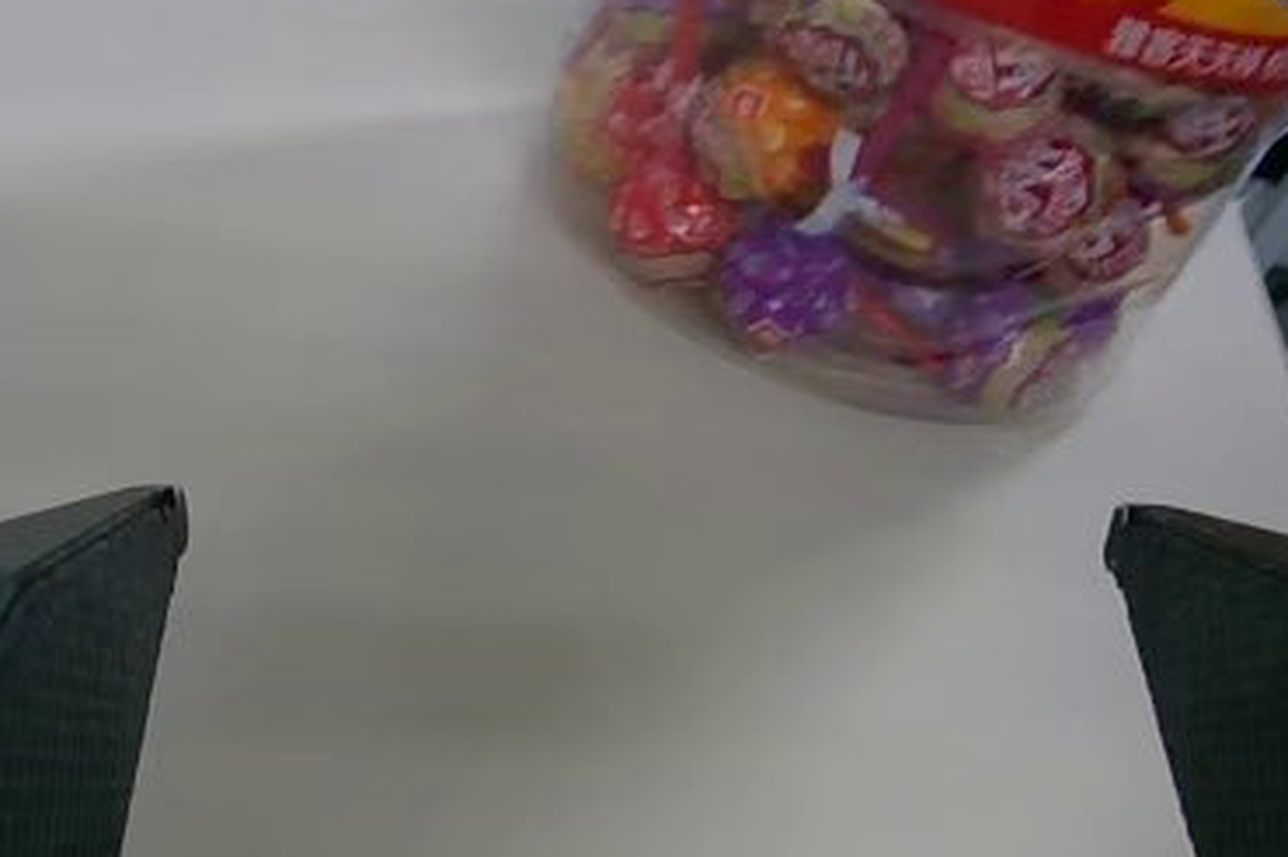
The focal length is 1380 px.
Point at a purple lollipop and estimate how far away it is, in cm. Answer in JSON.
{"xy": [788, 280], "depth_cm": 24.3}
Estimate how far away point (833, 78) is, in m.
0.227
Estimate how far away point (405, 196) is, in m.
0.253
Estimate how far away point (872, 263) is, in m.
0.239
